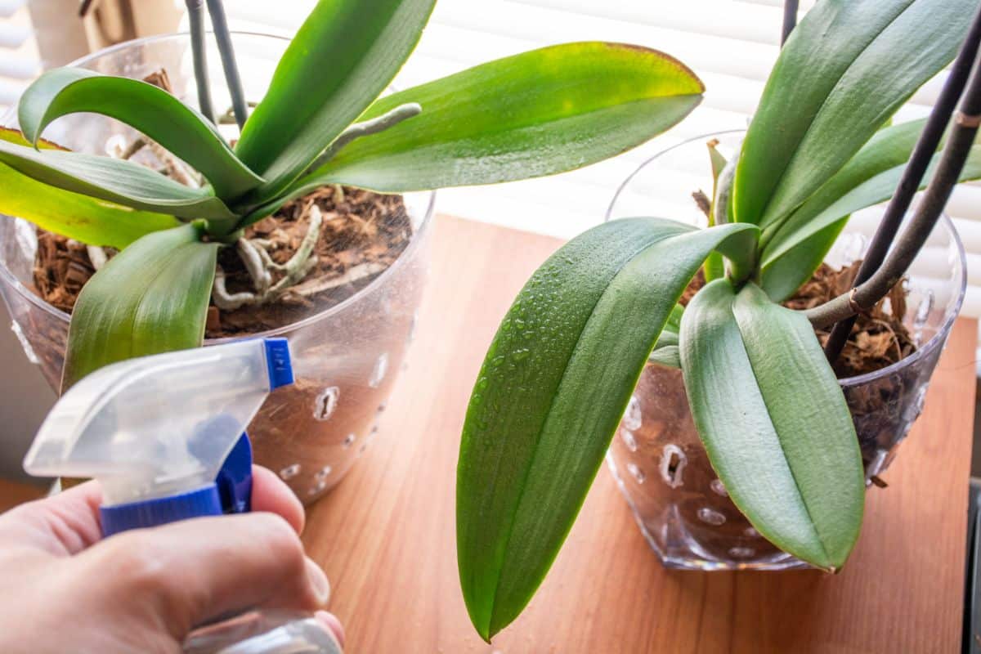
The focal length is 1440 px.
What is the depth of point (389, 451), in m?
0.72
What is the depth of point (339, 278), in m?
0.60
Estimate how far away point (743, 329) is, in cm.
52.8
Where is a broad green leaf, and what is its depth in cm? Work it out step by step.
Pixel: (559, 398)
Endpoints: (471, 619), (647, 219)
Apparent span = √((647 - 471)² + (619 - 219)²) = 437 px
True span ≈ 14.8 cm
Depth = focal length · true span / apparent span = 1440 · 14.8 / 437 = 48.8 cm
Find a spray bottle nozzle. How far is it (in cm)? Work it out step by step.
Pixel: (163, 431)
Endpoints: (33, 473), (291, 379)
Apparent span = √((291 - 33)² + (473 - 379)²) = 275 px
True span ≈ 8.5 cm
Depth = focal length · true span / apparent span = 1440 · 8.5 / 275 = 44.5 cm
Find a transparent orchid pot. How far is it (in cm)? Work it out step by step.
Pixel: (662, 399)
Endpoints: (651, 546), (880, 208)
Apparent span = √((880 - 651)² + (546 - 208)²) = 408 px
True span ≈ 17.3 cm
Depth = focal length · true span / apparent span = 1440 · 17.3 / 408 = 61.1 cm
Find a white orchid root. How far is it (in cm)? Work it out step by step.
Pixel: (266, 264)
Endpoints: (215, 305), (323, 222)
Apparent span = √((323 - 215)² + (305 - 222)²) = 136 px
True span ≈ 5.6 cm
Depth = focal length · true span / apparent span = 1440 · 5.6 / 136 = 59.3 cm
